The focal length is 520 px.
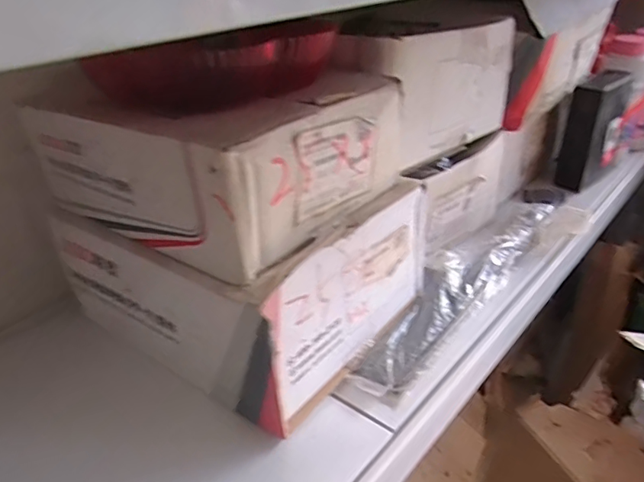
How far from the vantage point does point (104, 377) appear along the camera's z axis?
0.570 metres

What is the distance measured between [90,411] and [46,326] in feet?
0.347

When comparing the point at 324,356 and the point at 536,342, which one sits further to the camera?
the point at 536,342

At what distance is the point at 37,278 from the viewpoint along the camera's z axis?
527mm

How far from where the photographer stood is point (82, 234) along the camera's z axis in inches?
18.05

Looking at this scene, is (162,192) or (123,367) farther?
(123,367)

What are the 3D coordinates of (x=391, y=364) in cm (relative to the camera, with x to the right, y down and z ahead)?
(6.0, 10.8, 45.2)

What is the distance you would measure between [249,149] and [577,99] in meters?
0.607

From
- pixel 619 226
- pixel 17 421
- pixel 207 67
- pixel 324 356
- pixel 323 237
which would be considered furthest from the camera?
pixel 619 226

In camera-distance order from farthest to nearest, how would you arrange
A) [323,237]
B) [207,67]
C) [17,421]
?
1. [17,421]
2. [323,237]
3. [207,67]

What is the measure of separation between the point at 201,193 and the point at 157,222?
0.073m

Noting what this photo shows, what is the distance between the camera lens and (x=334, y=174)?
388mm

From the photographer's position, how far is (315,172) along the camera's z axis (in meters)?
0.365

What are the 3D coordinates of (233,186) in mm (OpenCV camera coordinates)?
(-54, -33, 314)

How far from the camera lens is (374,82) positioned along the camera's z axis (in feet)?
1.379

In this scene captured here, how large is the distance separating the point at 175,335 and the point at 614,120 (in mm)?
716

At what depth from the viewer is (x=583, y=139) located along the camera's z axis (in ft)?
2.619

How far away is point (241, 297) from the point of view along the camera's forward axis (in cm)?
33.8

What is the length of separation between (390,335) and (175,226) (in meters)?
0.228

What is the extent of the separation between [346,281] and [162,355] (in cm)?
18.1

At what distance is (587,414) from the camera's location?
2.146 feet

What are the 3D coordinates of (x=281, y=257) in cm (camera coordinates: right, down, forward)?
(-2.9, 1.2, 37.1)

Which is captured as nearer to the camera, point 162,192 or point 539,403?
point 162,192
